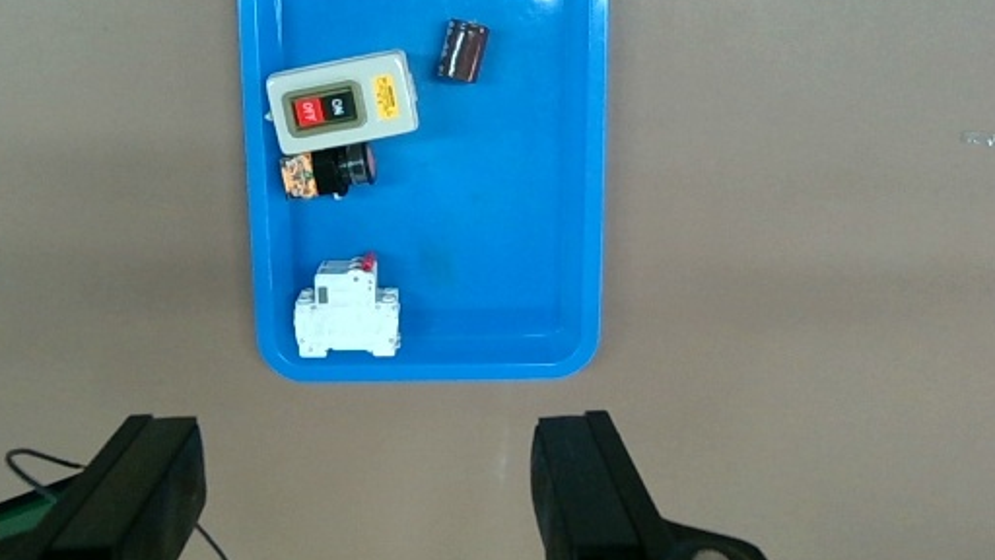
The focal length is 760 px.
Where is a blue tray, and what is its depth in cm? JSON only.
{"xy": [480, 220], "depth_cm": 58.7}
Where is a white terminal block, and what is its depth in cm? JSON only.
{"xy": [346, 312], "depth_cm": 56.5}
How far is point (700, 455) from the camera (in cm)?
62.5
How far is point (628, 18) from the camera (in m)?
0.560
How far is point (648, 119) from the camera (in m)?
0.573
